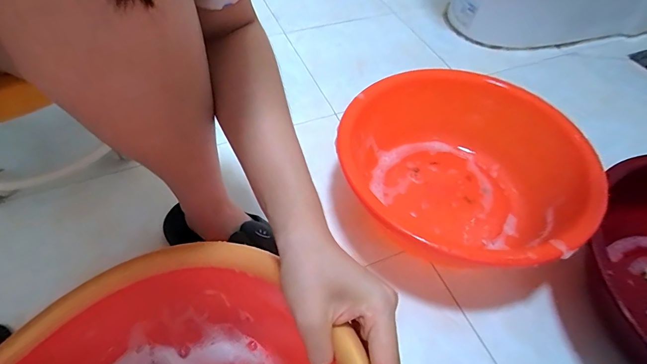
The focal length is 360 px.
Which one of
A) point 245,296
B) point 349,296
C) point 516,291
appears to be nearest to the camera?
point 349,296

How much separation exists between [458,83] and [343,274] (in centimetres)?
45.3

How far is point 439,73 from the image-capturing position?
1.957ft

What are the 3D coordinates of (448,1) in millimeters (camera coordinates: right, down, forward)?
(321, -462, 913)

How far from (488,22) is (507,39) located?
0.065 m

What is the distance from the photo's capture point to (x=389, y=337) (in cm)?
22.1

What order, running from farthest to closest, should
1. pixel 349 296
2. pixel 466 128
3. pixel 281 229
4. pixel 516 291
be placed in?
1. pixel 466 128
2. pixel 516 291
3. pixel 281 229
4. pixel 349 296

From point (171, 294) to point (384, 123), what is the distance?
477 mm

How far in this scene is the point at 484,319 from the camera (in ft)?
1.478

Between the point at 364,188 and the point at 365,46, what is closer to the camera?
the point at 364,188

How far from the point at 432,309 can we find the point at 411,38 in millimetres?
676

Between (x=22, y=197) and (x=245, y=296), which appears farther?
(x=22, y=197)

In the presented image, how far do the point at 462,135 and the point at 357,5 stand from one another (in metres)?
0.561

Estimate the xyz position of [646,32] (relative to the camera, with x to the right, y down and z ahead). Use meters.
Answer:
(0.796, -0.368, 0.876)

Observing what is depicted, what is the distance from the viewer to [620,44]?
93.8 cm

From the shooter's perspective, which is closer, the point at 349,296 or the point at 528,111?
the point at 349,296

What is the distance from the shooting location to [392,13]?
937mm

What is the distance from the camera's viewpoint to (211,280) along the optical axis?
357mm

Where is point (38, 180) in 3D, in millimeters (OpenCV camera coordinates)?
(-427, -2, 532)

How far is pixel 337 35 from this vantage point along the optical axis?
2.865 ft

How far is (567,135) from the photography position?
0.502m

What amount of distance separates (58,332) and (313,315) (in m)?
0.263

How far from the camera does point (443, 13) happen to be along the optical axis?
3.106 feet
